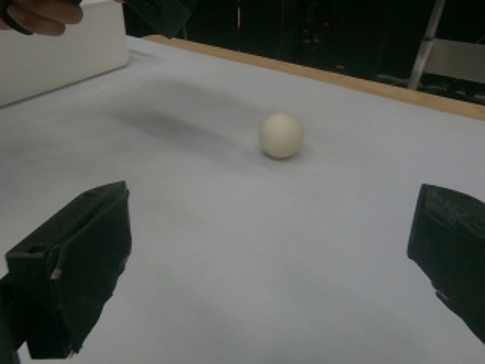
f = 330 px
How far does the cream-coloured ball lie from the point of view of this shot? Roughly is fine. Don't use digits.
Twenty-eight centimetres

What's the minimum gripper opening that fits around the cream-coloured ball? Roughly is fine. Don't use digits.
Four centimetres

